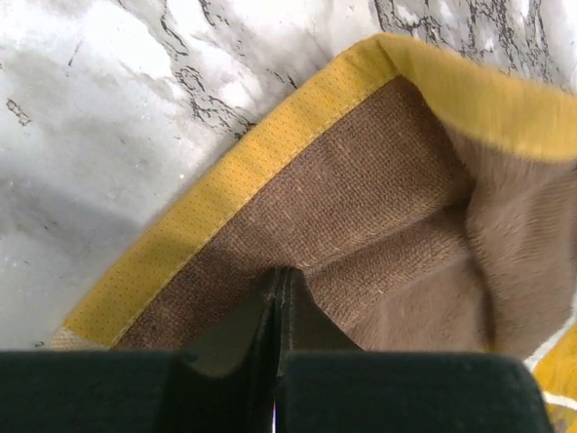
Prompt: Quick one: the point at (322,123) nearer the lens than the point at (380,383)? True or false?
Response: false

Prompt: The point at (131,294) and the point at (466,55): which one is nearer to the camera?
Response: the point at (131,294)

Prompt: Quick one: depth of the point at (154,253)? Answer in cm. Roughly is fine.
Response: 13 centimeters

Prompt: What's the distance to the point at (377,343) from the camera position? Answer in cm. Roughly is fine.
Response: 17 centimeters

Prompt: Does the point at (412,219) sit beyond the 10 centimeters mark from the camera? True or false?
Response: true

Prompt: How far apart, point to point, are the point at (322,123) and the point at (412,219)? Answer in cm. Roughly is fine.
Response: 5 centimeters

